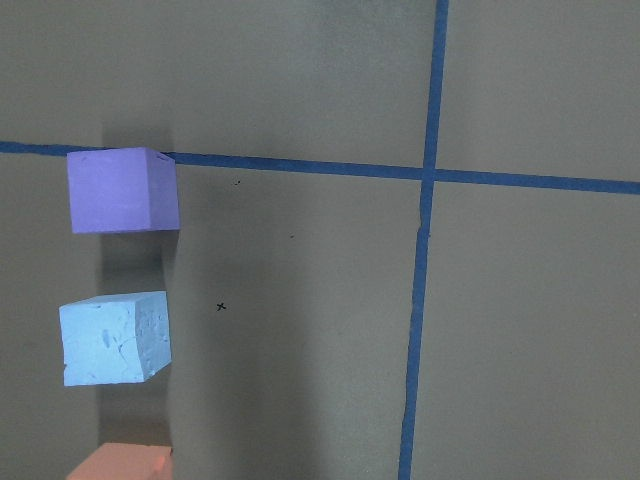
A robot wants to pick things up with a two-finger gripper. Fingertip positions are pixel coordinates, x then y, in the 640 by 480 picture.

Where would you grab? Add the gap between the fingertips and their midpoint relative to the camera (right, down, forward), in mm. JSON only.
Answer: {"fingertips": [[118, 385], [120, 283]], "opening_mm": 81, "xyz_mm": [-160, 76, 366]}

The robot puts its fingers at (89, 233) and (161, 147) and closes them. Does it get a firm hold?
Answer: Yes

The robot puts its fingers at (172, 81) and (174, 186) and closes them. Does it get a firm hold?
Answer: No

